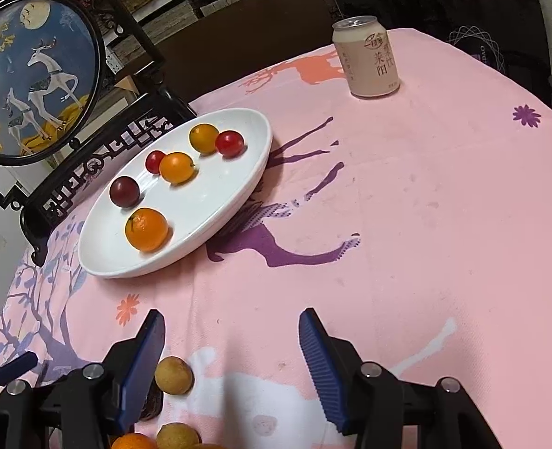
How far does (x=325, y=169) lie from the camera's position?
24.4cm

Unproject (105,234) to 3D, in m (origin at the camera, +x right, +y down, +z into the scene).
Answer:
(-0.209, 0.010, 0.308)

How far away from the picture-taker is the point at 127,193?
31.7cm

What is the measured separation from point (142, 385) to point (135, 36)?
0.46 m

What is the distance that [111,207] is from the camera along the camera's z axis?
34.0 centimetres

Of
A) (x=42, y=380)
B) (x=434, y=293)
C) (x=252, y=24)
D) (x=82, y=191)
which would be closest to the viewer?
(x=434, y=293)

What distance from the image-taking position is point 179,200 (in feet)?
0.98

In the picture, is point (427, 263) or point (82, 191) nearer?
point (427, 263)

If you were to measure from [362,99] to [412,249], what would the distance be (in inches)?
8.34

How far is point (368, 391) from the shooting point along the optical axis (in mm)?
71

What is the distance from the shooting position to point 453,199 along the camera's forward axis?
17.5cm

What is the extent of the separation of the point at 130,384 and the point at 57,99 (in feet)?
1.55

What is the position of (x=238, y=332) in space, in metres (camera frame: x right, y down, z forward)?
(-0.023, 0.070, 0.176)

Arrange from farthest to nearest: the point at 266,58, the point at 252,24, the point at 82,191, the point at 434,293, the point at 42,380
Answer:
the point at 266,58 > the point at 252,24 > the point at 82,191 > the point at 42,380 > the point at 434,293

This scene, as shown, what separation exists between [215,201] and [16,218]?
1368 mm

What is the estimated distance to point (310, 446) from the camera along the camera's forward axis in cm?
11.4

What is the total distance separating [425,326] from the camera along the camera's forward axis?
0.441ft

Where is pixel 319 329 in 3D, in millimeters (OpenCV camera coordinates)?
(18, 39, 103)

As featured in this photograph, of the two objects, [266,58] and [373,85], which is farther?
[266,58]

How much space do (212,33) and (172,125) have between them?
2.325 ft

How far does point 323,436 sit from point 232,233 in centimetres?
17.0

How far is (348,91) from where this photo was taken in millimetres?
329

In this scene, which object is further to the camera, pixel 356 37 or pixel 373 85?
pixel 373 85
